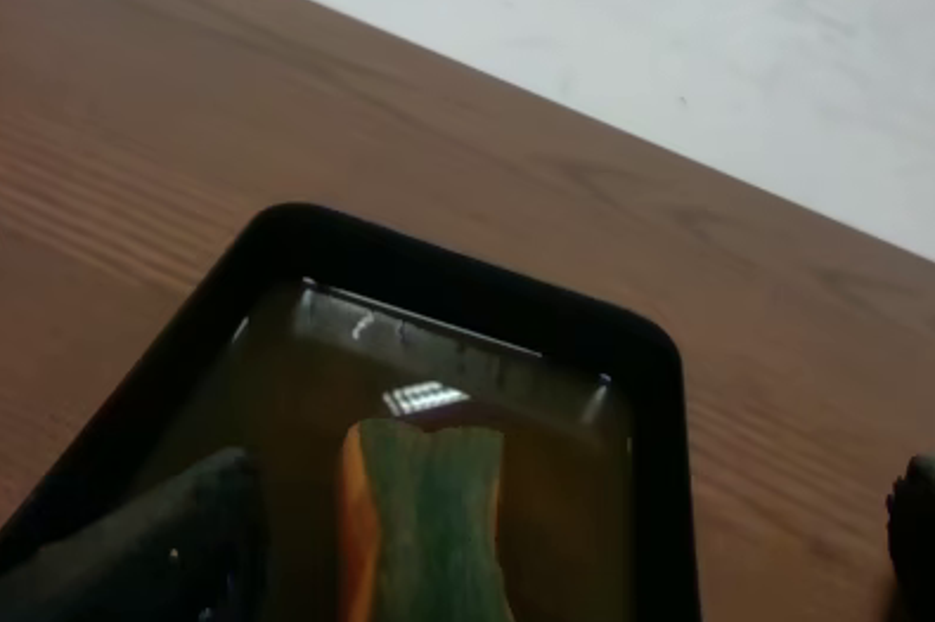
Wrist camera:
Query: lateral offset of the small tray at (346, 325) from the gripper fingers? Report lengths in cm. A rough figure will do. Tell me briefly.
Result: It's 10 centimeters left.
